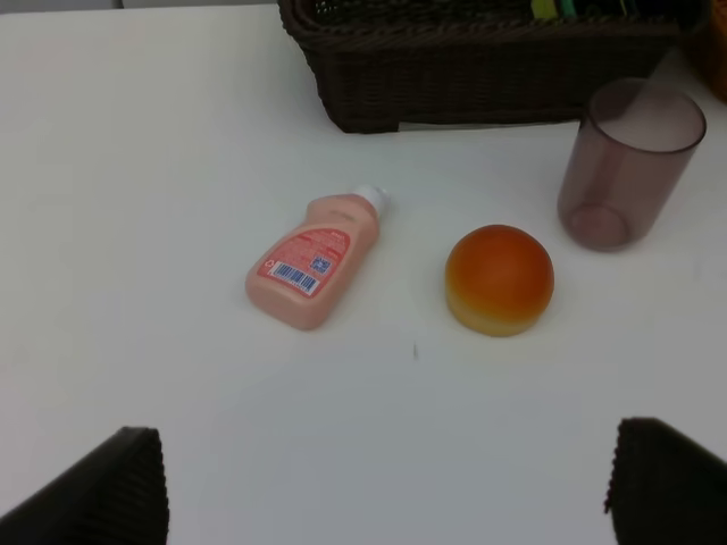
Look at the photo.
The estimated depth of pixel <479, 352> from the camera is 44.2 centimeters.
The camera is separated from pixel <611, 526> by 37.2 centimeters.
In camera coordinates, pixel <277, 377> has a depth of 43.1 centimeters.
